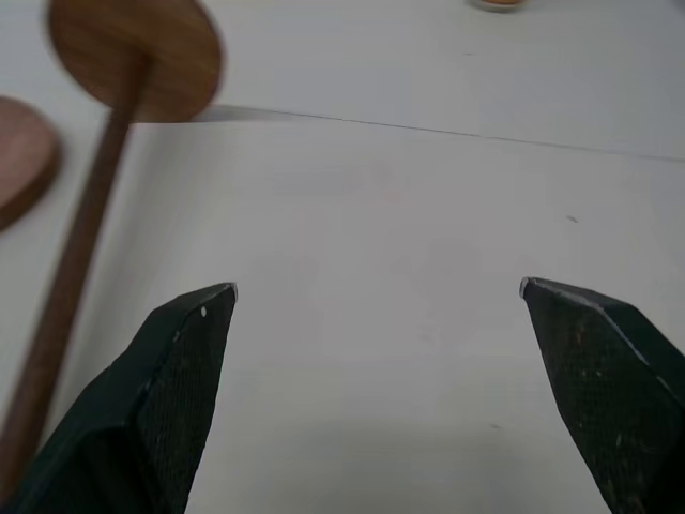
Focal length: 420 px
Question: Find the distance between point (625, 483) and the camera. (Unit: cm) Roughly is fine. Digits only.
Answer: 7

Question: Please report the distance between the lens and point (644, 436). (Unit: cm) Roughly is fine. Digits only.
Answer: 6

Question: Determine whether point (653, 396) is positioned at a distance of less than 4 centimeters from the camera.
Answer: No

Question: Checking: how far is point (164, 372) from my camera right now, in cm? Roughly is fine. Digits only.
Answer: 6

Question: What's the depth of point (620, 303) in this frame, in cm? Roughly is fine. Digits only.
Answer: 7

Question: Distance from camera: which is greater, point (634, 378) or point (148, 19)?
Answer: point (148, 19)

